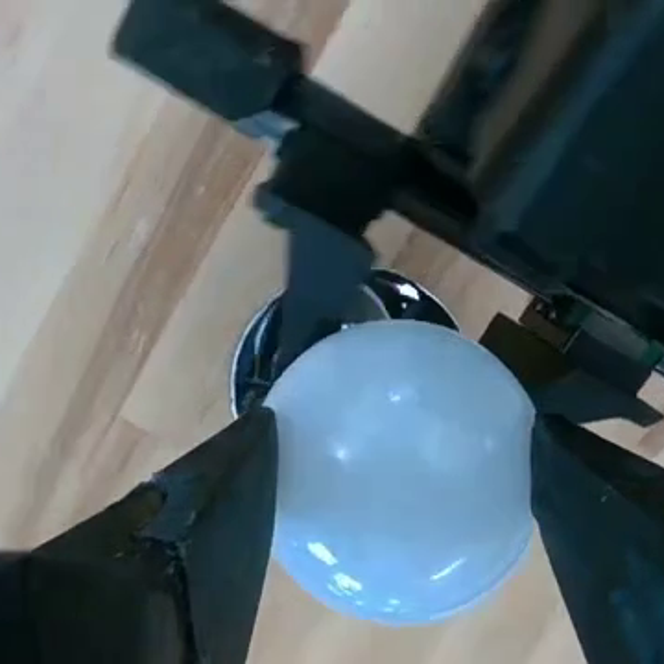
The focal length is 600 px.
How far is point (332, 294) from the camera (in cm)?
14.0
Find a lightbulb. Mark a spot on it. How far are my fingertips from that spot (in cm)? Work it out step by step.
Where the fingertips would meet: pixel (406, 435), depth ~ 10.9 cm
Lightbulb: pixel (401, 404), depth ~ 10.5 cm
Forward = object depth - fingertip depth = 10.5 - 10.9 = -0.4 cm
Right of the fingertips ~ -0.1 cm
Down from the fingertips ~ -0.6 cm
Total distance = sqrt(forward**2 + right**2 + down**2) = sqrt((-0.4)**2 + (-0.1)**2 + (-0.6)**2) = 0.7 cm
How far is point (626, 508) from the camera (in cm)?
7.2
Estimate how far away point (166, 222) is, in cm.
22.3
